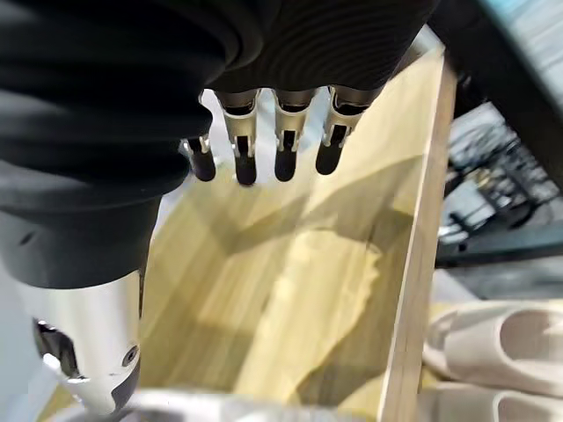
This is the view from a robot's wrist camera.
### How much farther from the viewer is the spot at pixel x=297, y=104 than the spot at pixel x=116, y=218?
5.6 centimeters.

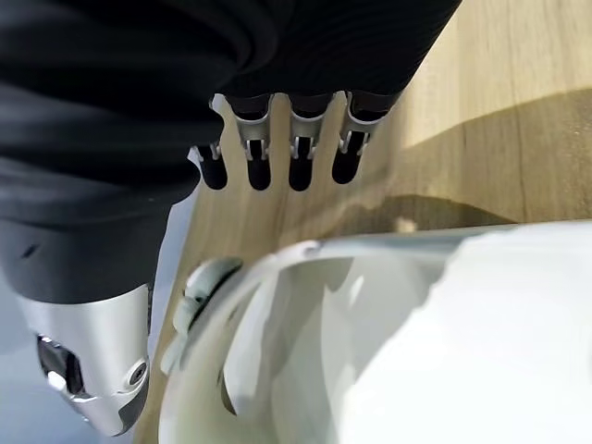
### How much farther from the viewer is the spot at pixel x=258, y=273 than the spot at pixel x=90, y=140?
7.2 centimeters.

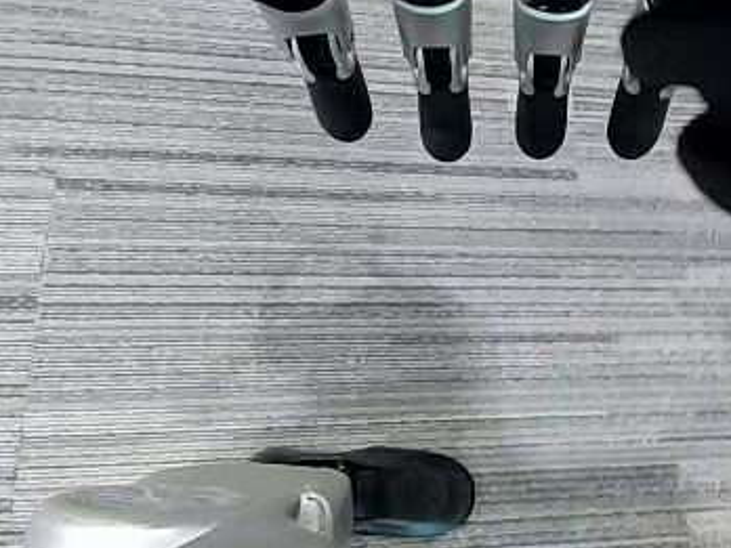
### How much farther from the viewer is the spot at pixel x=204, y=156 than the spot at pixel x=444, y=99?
39.9 centimeters.

